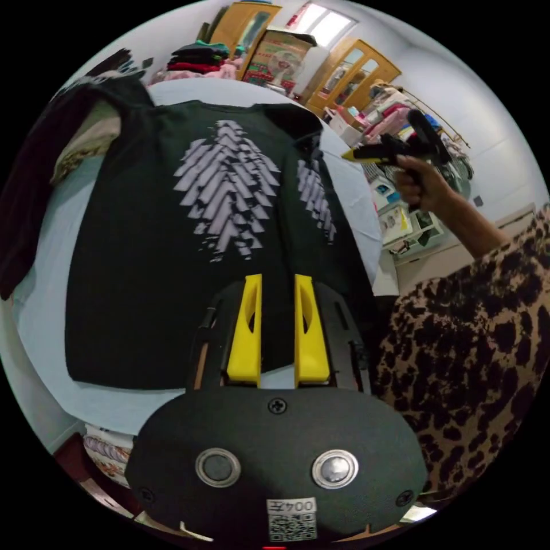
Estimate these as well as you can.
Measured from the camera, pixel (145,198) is 19 centimetres away.
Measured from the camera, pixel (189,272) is 20 centimetres away.
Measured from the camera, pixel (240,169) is 26 centimetres away.
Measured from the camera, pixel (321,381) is 6 centimetres away.
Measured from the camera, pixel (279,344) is 22 centimetres away.
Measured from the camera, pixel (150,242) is 18 centimetres away.
